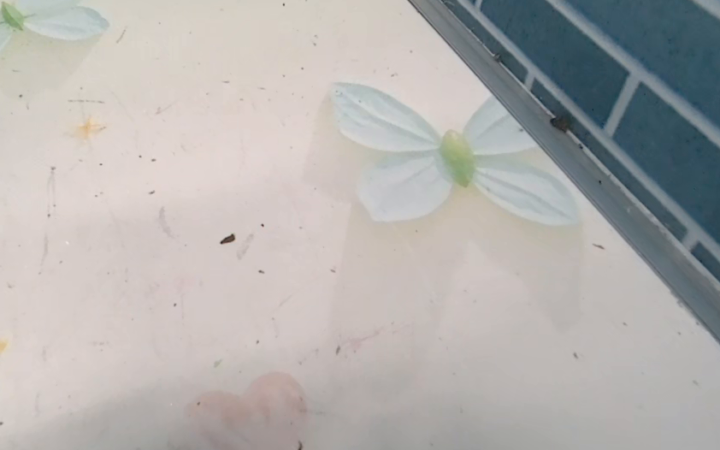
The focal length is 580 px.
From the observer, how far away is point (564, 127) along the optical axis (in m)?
0.350

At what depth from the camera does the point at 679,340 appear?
213 millimetres

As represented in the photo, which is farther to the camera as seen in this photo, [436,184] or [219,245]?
[436,184]

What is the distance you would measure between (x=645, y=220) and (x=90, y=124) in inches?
10.56

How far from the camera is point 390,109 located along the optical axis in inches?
10.69

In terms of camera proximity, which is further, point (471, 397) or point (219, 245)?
point (219, 245)

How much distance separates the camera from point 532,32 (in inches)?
14.22

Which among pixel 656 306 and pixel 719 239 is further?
pixel 719 239

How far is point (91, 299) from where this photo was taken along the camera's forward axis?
189 millimetres

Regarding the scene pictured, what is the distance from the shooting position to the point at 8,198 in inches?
8.32

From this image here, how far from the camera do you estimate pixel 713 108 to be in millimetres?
274

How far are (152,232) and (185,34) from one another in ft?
0.419

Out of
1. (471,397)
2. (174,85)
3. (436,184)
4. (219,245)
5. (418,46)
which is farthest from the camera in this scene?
(418,46)

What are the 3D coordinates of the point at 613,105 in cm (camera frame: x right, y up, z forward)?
(12.4, 5.7, 32.1)

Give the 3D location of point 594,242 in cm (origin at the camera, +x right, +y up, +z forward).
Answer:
(8.5, -0.6, 23.6)

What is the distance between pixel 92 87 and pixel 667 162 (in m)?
0.273

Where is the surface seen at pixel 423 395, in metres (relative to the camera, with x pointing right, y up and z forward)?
(0.018, -0.050, 0.186)

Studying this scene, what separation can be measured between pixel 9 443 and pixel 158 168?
0.113 m

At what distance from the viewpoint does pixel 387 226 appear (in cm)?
22.7

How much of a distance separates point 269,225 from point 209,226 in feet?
0.076

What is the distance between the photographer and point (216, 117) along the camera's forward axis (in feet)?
0.837

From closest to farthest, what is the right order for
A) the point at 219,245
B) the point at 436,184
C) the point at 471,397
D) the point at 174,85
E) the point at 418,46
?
the point at 471,397 < the point at 219,245 < the point at 436,184 < the point at 174,85 < the point at 418,46

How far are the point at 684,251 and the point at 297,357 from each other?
0.678 feet
